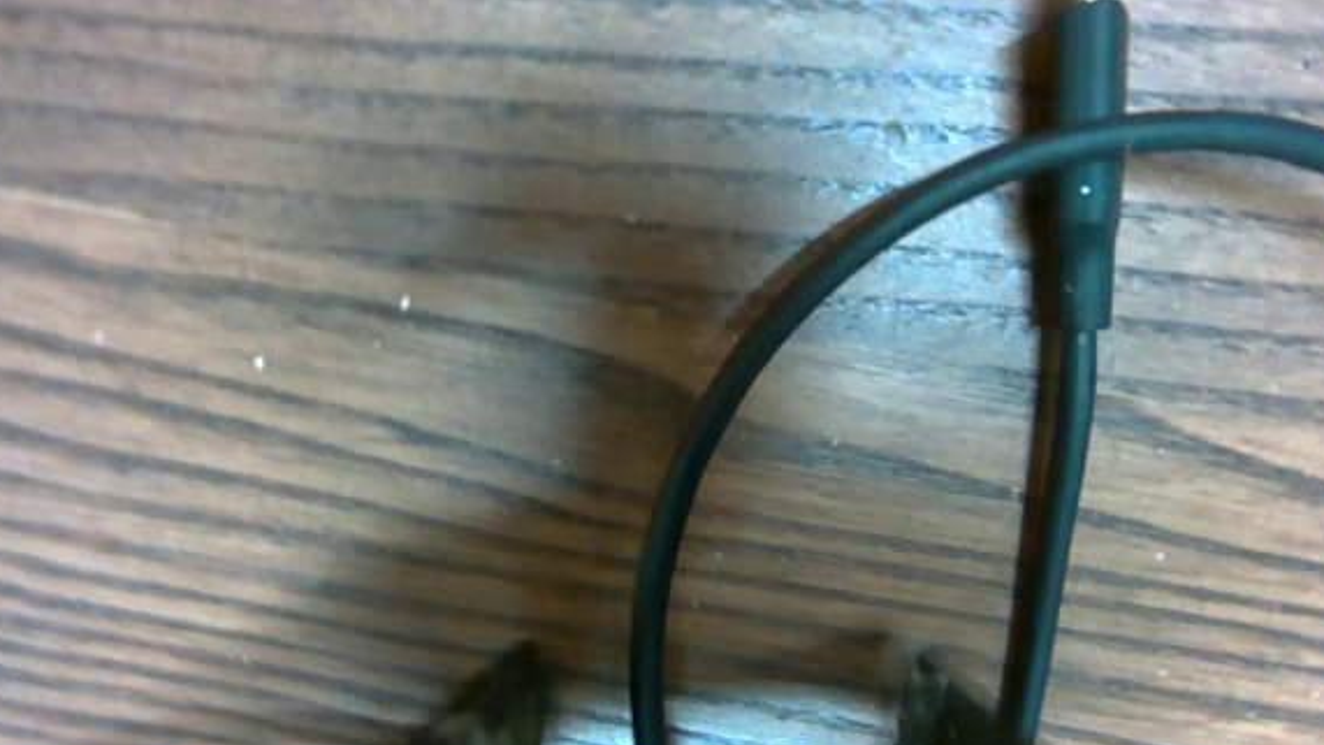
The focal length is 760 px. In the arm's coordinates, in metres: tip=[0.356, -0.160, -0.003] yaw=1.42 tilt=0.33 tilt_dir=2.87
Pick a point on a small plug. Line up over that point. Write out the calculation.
Small plug: pixel (1095, 68)
Spot straight below the gripper: (718, 666)
Offset right in the image ≈ 0.041 m
Offset up in the image ≈ 0.074 m
Image right, in the arm's axes = (cos(yaw), sin(yaw)) = (cos(1.42), sin(1.42)) = (0.150, 0.989)
Image up, in the arm's axes = (-sin(yaw), cos(yaw)) = (-0.989, 0.150)
Move = offset right × image right + offset up × image up = 0.041 × (0.150, 0.989) + 0.074 × (-0.989, 0.150) = (-0.067, 0.052) m
Target = tip + move = (0.356, -0.160) + (-0.067, 0.052) = (0.289, -0.108) m
Length of the move = √((-0.067)² + 0.052²) = 0.085 m
Lined up to begin with (within 0.02 m)? 0.085 ≥ 0.02, so no
